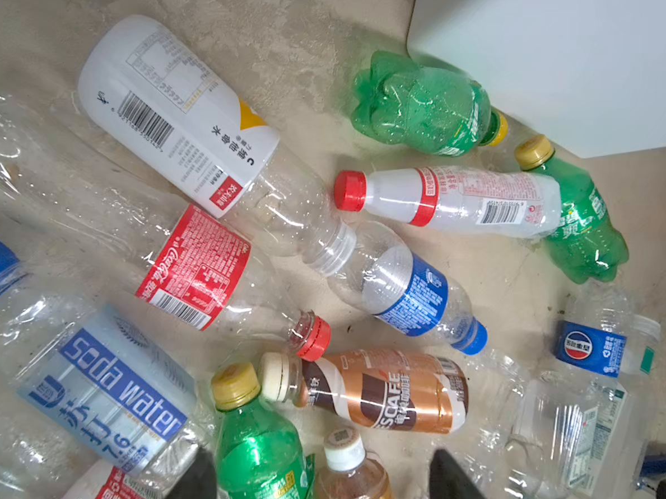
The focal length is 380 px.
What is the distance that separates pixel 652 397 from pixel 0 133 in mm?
737

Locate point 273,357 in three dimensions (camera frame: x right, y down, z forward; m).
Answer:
(-0.044, 0.073, 0.273)

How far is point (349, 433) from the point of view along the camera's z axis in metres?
0.293

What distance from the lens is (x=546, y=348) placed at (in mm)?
432

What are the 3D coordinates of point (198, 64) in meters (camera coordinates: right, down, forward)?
(-0.077, -0.098, 0.212)

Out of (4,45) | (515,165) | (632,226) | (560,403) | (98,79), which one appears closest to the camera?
(98,79)

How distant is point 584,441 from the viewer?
36.3 centimetres

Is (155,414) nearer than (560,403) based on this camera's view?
Yes

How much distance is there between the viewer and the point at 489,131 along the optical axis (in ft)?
1.150

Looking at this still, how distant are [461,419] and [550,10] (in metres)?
0.276

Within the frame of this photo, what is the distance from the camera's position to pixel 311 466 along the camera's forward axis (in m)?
0.267

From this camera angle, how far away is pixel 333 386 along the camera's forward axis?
272 millimetres

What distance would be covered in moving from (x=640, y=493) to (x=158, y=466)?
0.637 metres

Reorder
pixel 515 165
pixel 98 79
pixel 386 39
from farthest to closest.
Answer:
pixel 515 165 → pixel 386 39 → pixel 98 79

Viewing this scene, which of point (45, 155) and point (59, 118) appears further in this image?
point (59, 118)

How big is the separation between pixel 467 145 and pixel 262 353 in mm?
230

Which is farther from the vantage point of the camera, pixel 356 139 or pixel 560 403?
pixel 560 403

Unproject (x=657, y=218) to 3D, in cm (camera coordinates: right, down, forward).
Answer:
(43.7, -3.9, 52.1)

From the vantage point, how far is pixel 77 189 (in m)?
0.195

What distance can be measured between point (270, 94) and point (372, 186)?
102mm

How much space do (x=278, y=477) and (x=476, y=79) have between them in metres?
0.339

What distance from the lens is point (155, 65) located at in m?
0.195

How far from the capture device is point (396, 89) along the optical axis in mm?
264
